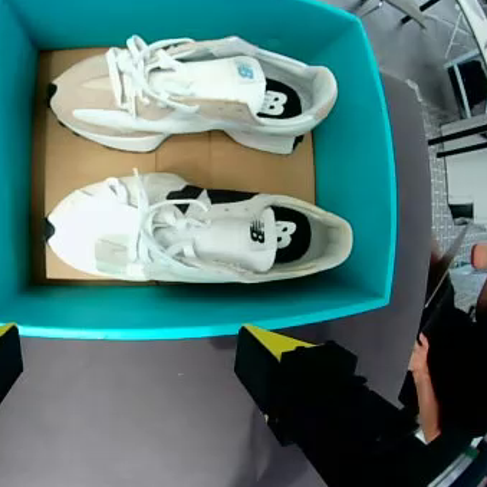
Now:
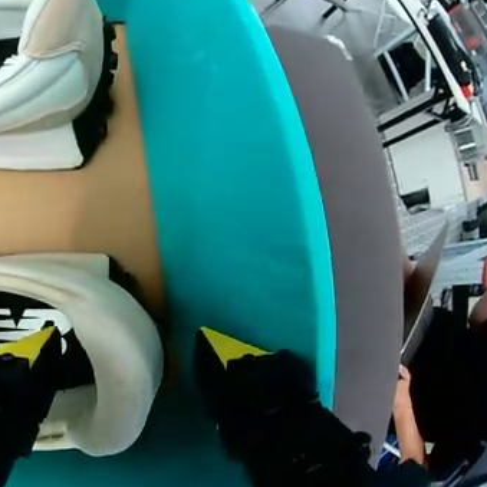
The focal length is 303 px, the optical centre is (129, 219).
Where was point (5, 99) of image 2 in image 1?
[296, 129]
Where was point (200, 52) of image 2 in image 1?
[363, 127]
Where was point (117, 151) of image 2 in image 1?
[299, 151]
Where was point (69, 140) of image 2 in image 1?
[290, 143]
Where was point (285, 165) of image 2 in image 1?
[387, 183]
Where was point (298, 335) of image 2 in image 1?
[385, 235]
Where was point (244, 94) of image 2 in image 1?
[379, 155]
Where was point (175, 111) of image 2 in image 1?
[342, 143]
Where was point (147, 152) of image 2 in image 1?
[314, 153]
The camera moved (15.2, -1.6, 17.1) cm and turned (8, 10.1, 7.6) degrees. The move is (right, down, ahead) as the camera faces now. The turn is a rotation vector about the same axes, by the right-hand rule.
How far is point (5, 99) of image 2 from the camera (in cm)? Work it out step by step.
Match in image 1: (296, 129)
Lens distortion: too large to triangulate
Estimated depth ≈ 10.9 cm
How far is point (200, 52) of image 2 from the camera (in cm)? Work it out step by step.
Match in image 1: (363, 127)
Lens distortion: too large to triangulate
Estimated depth ≈ 11.1 cm
